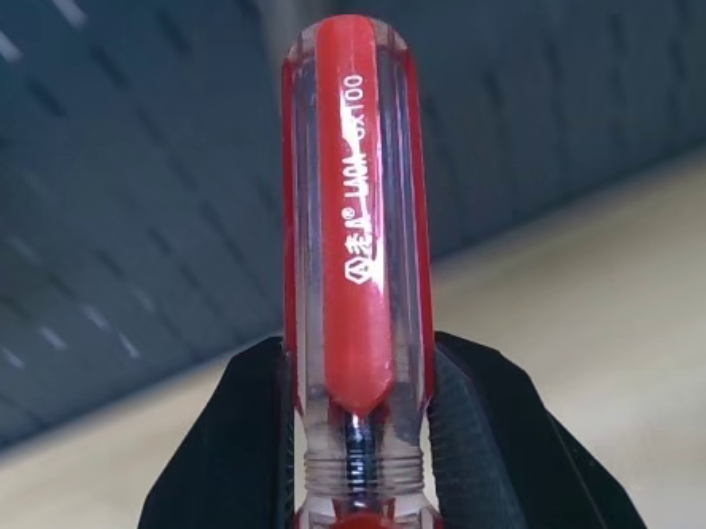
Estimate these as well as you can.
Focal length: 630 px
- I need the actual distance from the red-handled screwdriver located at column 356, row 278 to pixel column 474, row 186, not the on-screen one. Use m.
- It's about 0.194 meters.
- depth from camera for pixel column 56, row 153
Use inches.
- I'd say 8.5 inches.
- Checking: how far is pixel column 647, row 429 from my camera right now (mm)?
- I'd estimate 224 millimeters.
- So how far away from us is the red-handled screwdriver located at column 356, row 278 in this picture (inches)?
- 3.5 inches or so.
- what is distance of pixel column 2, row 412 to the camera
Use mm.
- Close to 312 millimeters.
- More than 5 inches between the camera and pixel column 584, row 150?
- yes
